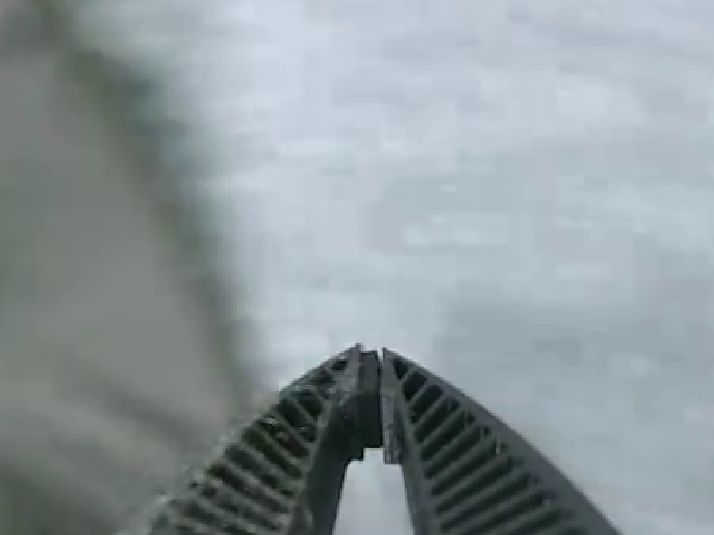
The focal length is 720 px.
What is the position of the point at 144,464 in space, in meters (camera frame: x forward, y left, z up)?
(0.149, 0.043, -0.041)

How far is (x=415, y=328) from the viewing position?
5.56 inches

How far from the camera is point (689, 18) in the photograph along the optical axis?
132 millimetres

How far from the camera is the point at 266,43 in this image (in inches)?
5.64

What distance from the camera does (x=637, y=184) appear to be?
13.5 centimetres

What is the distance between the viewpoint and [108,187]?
149 millimetres

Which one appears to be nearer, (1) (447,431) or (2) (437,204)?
(1) (447,431)

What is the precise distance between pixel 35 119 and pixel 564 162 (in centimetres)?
10.6

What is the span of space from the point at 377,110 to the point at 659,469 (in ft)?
0.292

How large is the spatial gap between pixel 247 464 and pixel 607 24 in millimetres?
102

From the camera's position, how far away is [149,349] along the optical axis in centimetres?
14.8

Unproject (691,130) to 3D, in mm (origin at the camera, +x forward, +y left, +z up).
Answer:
(133, -63, 26)

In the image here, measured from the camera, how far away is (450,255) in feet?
0.459

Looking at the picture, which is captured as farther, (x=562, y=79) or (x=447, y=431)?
(x=562, y=79)

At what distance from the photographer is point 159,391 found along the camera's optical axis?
148 millimetres

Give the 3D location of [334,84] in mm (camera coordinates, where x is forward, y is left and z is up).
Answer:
(142, 4, 36)

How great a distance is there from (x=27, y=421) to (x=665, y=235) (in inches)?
5.28

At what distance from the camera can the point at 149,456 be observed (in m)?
0.149

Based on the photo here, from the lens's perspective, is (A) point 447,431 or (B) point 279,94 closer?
(A) point 447,431
